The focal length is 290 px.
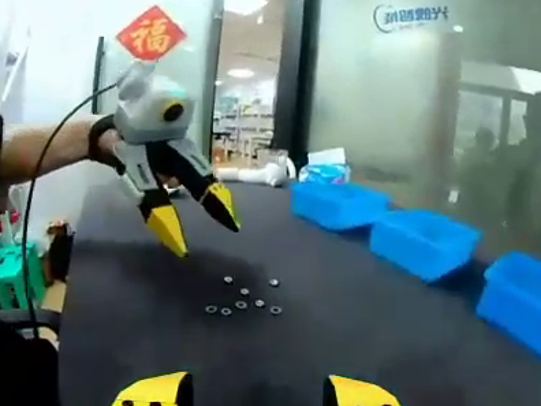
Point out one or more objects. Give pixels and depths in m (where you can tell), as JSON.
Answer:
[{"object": "bins", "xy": [424, 241], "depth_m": 0.306}, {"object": "green crate", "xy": [7, 274]}]

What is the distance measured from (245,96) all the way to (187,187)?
1.46m

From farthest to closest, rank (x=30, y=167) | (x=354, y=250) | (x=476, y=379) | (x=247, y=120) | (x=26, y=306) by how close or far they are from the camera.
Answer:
(x=247, y=120)
(x=26, y=306)
(x=354, y=250)
(x=30, y=167)
(x=476, y=379)

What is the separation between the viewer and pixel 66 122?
28.5cm

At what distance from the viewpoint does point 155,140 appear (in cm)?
28.5

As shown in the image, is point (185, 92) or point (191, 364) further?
point (185, 92)

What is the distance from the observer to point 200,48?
1647mm

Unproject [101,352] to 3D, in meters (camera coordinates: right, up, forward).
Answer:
(-0.117, -0.100, 0.155)

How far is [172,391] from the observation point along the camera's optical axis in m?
0.07

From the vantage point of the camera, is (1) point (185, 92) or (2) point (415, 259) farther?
(2) point (415, 259)

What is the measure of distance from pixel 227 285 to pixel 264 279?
0.04 meters

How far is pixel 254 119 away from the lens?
5.371 ft

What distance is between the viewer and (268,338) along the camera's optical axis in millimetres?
198

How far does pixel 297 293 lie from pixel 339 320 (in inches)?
2.12

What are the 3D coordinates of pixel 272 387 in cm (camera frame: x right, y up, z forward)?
(0.2, -11.2, 15.1)

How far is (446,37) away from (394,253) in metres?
0.57

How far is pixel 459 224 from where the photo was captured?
0.40 metres

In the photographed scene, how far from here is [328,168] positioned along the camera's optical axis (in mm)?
782
